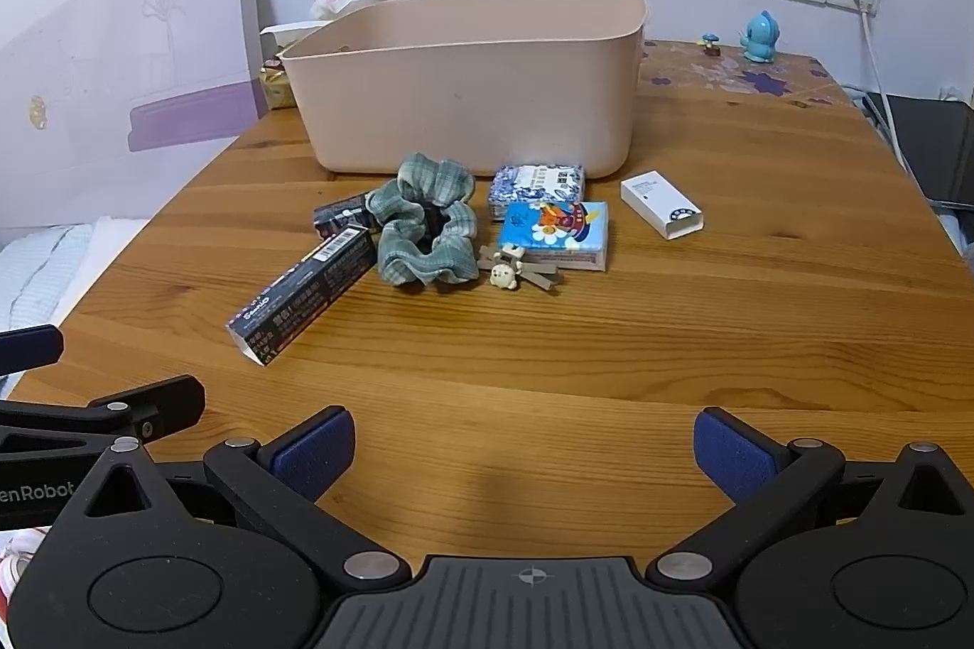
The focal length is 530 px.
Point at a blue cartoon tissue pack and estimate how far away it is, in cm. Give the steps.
Position in the image: (564, 234)
Edges: (501, 230), (607, 236)
Size in pixels = √((607 − 501)² + (236 − 230)²) = 106 px
Real size ≈ 6.6 cm
Distance from the camera = focal length × real size ÷ size in pixels = 530 × 6.6 ÷ 106 = 33.0 cm
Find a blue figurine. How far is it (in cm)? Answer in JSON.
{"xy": [761, 35], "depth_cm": 60.0}
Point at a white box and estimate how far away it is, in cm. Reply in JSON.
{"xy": [651, 196], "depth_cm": 36.1}
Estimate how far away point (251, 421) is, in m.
0.258
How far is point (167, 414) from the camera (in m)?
0.144
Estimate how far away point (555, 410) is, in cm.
25.6
